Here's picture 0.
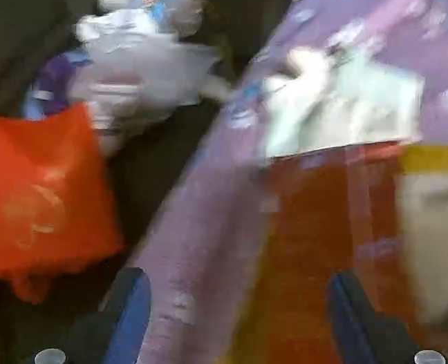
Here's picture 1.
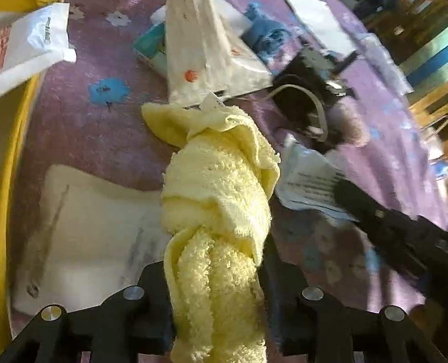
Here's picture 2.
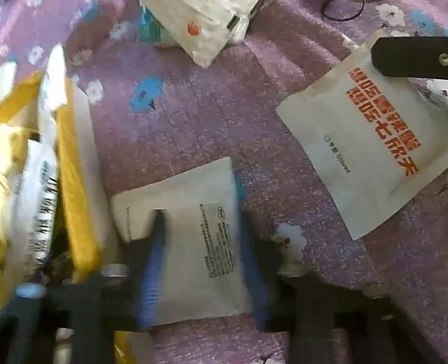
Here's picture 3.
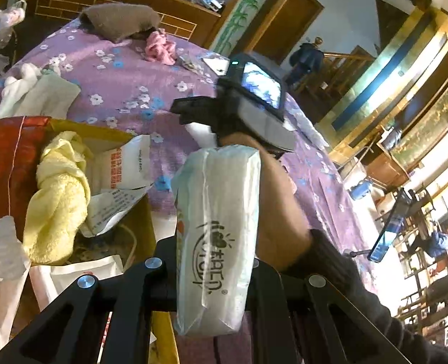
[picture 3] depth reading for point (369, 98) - 1.78 m
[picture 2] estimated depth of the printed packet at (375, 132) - 0.12 m
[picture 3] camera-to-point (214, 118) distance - 0.21 m
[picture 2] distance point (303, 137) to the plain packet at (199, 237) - 0.07 m
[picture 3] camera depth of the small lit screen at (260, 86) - 0.23 m
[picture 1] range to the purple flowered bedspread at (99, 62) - 0.17 m
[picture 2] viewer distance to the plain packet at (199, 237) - 0.13 m
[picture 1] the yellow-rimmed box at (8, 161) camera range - 0.08 m
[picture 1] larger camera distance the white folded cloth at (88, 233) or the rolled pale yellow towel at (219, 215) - The white folded cloth
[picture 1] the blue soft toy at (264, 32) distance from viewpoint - 0.23 m
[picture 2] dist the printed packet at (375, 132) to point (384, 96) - 0.02 m
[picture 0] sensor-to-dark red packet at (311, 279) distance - 0.17 m
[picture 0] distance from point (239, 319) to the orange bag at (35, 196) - 0.55 m
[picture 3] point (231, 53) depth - 1.32 m
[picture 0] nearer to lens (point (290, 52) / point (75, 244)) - Point (290, 52)
